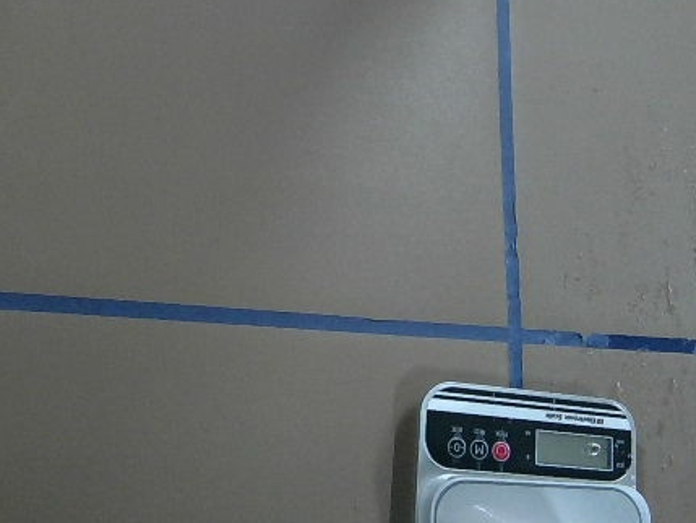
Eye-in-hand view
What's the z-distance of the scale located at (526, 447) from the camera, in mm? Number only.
466

